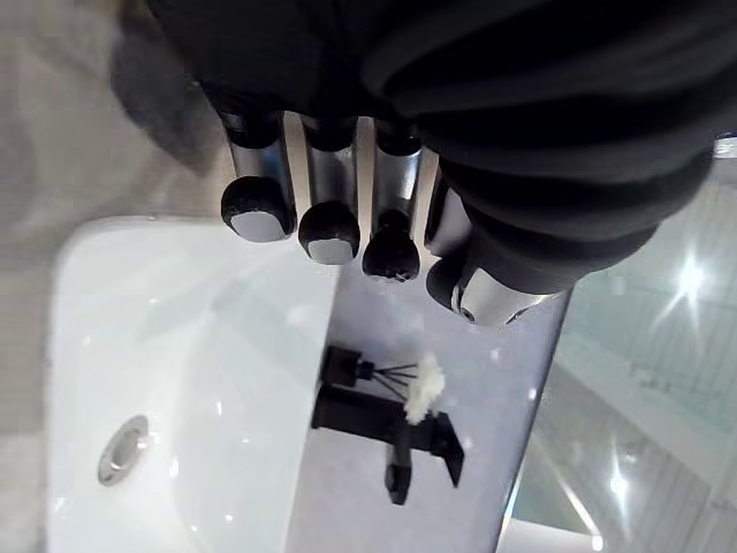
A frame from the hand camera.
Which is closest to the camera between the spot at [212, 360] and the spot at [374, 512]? spot at [212, 360]
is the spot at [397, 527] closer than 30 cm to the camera No
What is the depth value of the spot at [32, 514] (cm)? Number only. 20.1
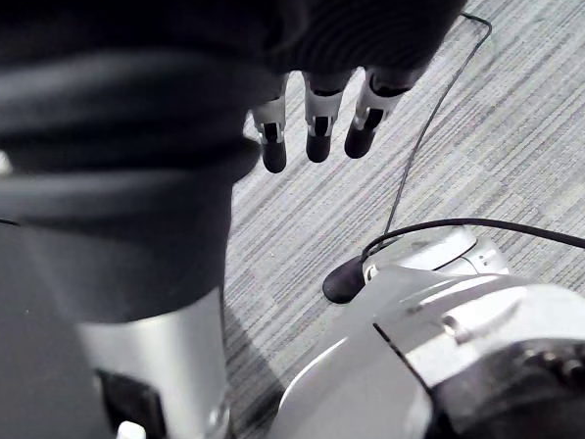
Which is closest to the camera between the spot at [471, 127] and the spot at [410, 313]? spot at [410, 313]
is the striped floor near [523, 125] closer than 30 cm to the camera No
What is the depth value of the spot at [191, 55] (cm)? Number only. 4.3
